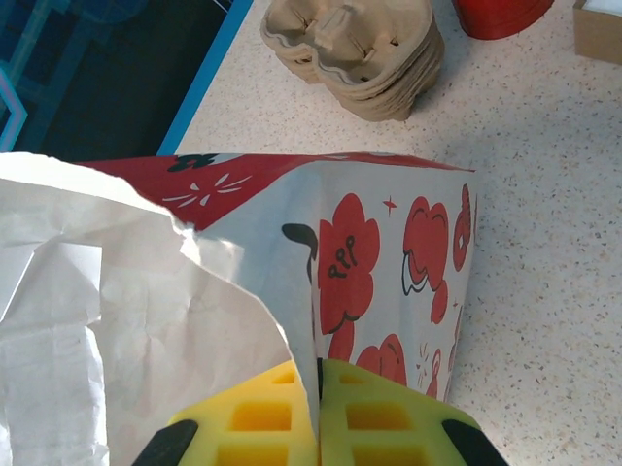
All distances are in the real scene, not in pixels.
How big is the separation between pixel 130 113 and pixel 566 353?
720 mm

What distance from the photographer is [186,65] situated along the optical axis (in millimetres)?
706

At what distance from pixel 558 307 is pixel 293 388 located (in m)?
0.289

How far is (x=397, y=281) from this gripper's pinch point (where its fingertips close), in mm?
71

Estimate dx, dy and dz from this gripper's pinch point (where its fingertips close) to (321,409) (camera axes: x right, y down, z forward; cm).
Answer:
(0.0, -0.4, -2.6)

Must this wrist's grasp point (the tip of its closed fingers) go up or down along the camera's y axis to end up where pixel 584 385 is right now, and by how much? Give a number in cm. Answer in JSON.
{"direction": "down", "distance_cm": 7.2}

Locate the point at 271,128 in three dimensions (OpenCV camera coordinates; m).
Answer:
(-0.058, -0.154, 0.540)

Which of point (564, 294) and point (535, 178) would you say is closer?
point (564, 294)

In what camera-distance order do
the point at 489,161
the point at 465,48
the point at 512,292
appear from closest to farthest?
the point at 512,292 → the point at 489,161 → the point at 465,48

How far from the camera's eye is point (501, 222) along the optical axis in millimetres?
328

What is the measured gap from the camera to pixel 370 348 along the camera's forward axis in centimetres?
13.4

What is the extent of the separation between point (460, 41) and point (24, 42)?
594 mm

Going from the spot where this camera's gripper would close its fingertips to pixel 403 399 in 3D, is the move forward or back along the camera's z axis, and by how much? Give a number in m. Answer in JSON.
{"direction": "back", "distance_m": 0.023}

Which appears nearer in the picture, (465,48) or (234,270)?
(234,270)

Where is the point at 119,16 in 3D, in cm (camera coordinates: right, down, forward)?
(-31.1, -35.4, 60.5)

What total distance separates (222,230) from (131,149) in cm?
73.2

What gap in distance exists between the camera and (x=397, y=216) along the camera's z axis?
0.495 ft

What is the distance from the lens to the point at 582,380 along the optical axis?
270 mm

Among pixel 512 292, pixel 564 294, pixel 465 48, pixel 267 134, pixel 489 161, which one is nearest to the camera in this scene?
pixel 564 294

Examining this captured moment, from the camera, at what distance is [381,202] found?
13.8 centimetres

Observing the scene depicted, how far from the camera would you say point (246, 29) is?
645 millimetres

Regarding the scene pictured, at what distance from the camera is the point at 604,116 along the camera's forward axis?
0.303m

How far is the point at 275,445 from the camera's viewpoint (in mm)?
58

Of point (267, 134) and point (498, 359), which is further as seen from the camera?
point (267, 134)

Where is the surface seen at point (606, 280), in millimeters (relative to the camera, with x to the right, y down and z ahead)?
(216, 32, 276)

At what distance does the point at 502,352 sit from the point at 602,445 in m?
0.080

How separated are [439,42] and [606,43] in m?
0.127
